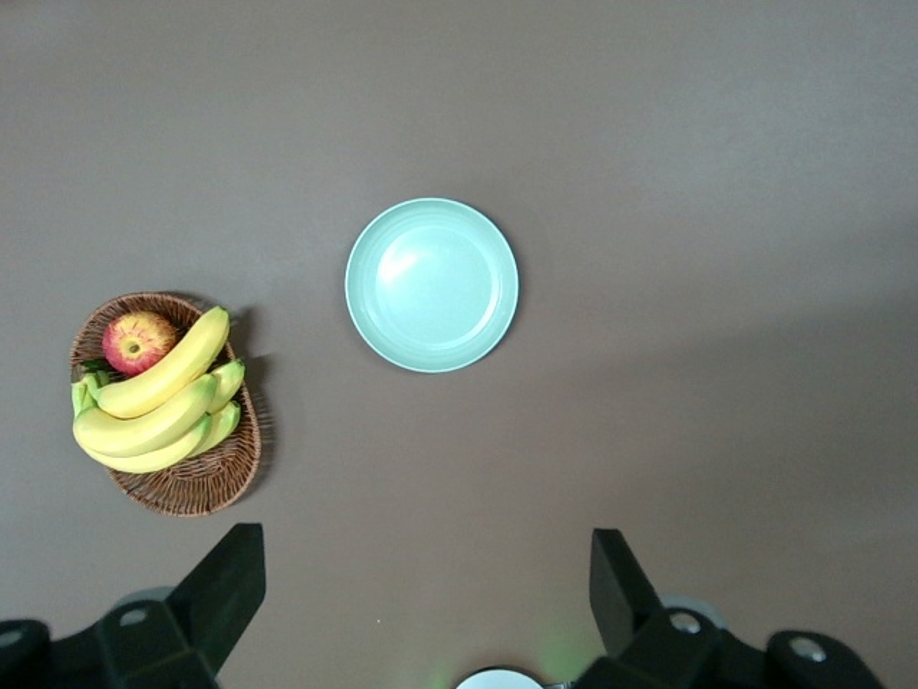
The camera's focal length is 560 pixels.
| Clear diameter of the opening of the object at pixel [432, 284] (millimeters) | 186 |
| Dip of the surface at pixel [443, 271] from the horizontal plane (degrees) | 1 |
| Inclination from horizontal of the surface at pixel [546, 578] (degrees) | 0 |
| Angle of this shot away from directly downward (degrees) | 9 |
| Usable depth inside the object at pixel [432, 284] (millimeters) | 19 |
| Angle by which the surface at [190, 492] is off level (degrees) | 32 |
